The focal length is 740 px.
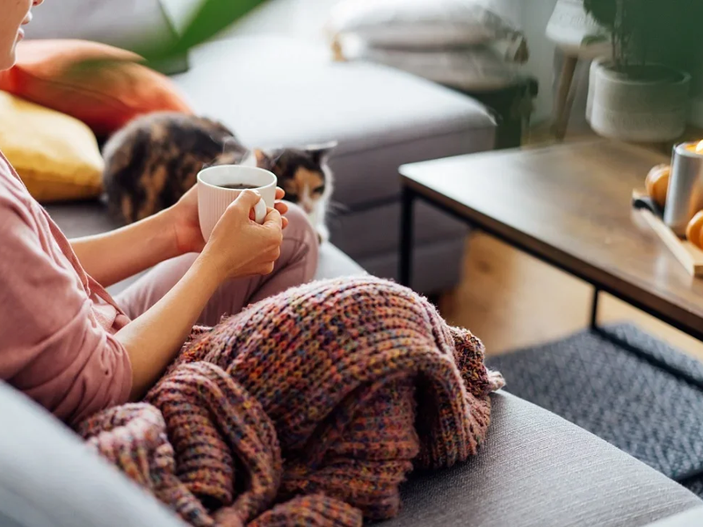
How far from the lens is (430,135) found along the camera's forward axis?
1869 millimetres

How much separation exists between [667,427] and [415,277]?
716mm

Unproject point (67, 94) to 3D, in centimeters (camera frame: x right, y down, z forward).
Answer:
(-43, -25, 111)

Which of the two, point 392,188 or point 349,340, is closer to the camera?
point 349,340

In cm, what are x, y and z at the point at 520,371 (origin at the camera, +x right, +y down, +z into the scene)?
(40, 25, 173)

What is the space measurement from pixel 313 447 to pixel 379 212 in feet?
4.24

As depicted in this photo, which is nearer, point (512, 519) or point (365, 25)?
point (512, 519)

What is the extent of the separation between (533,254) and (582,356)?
1.89 ft

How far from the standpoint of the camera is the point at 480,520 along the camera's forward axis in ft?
2.18

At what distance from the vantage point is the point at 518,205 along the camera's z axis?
4.65 ft

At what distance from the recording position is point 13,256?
55 centimetres

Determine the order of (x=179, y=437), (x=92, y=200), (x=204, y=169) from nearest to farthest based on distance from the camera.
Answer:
(x=179, y=437) → (x=204, y=169) → (x=92, y=200)

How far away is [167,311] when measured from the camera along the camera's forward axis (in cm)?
72

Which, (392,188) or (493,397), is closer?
(493,397)

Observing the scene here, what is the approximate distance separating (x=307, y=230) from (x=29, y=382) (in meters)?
0.52

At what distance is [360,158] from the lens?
179 centimetres

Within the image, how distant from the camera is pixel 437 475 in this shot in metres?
0.72

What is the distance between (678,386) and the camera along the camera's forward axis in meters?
1.65

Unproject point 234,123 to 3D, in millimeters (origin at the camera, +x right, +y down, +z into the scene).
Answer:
(-283, -338, 1773)

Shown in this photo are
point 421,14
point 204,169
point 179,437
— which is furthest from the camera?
point 421,14

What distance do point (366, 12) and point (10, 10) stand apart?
160 cm

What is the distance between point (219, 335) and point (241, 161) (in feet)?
2.52

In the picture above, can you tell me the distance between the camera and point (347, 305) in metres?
0.61
